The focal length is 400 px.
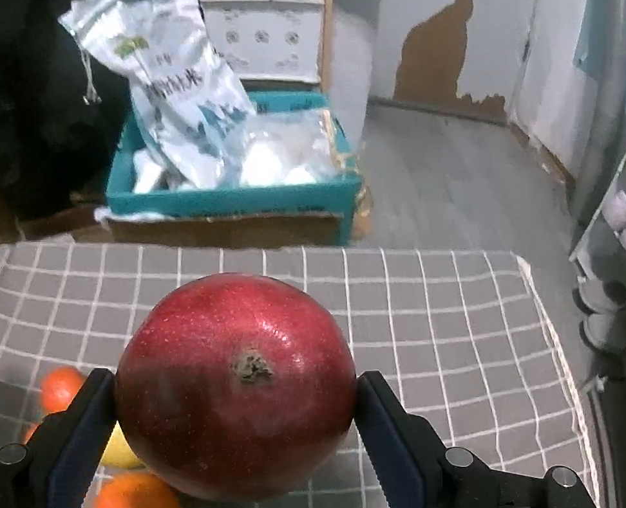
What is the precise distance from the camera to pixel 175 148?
54.3 cm

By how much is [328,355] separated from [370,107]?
1.64 m

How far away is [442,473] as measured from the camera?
71 mm

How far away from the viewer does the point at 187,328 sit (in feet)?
0.30

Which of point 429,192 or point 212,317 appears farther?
point 429,192

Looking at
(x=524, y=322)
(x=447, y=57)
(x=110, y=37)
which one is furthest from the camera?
(x=447, y=57)

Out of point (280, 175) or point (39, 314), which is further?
point (280, 175)

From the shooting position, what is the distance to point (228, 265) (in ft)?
1.21

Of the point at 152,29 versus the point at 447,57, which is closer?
the point at 152,29

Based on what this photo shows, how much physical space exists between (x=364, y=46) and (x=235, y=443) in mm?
1110

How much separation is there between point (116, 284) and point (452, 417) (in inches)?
13.18

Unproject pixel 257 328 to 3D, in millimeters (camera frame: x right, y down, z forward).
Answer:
(-13, 18, 93)

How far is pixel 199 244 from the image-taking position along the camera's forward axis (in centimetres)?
55.5

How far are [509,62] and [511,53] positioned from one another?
44 mm

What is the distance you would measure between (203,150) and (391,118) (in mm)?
1161

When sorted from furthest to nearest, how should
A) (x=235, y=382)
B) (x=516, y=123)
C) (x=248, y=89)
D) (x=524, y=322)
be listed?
(x=516, y=123), (x=248, y=89), (x=524, y=322), (x=235, y=382)

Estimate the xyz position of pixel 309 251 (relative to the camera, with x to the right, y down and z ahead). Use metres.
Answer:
(-0.003, -0.002, 0.393)

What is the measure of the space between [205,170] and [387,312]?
1.102 ft

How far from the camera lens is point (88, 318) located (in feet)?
1.07

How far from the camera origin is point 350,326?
36.1 centimetres

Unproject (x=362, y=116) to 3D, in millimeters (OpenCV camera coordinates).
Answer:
(159, -412, 1149)

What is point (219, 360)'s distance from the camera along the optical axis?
0.09 meters

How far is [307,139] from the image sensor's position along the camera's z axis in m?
0.52
